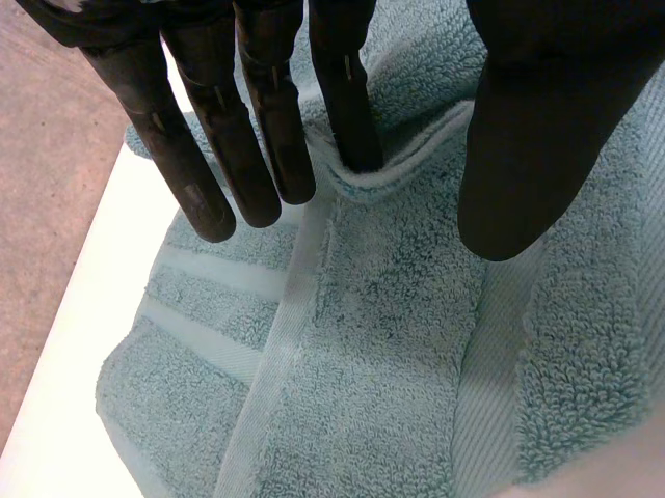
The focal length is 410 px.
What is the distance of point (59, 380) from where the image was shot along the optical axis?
1.369ft

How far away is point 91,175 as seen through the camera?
52.8 centimetres

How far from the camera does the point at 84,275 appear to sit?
470mm

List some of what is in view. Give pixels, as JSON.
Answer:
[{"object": "towel", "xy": [395, 343]}]

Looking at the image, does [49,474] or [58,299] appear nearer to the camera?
[49,474]

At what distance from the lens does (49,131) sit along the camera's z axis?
19.48 inches

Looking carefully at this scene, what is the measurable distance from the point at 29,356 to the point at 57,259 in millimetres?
118

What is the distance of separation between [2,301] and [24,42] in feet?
1.004

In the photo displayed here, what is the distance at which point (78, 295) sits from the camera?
465 mm

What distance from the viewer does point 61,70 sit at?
504 millimetres

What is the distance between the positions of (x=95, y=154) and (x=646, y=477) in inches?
24.01

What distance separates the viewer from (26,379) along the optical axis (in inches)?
18.87

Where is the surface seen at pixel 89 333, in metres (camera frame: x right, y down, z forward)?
(-0.239, 0.080, 0.397)

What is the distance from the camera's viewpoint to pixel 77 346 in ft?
1.355

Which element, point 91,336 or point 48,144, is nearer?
point 91,336

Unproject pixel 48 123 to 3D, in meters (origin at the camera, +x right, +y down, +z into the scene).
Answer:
(-0.349, -0.158, 0.495)

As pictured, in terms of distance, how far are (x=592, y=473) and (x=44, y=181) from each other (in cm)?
58.9

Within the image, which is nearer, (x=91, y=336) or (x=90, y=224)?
(x=91, y=336)
